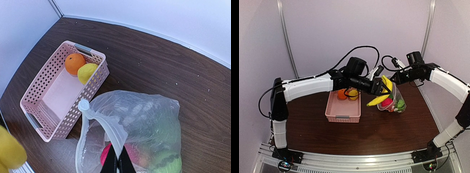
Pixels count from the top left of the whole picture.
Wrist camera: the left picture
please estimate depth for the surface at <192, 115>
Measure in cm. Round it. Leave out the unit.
30
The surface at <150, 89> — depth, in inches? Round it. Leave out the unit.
14
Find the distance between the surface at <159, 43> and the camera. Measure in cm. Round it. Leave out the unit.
42
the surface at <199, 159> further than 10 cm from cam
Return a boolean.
true
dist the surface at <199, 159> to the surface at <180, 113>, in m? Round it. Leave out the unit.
0.15
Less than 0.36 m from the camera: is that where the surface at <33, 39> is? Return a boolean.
false
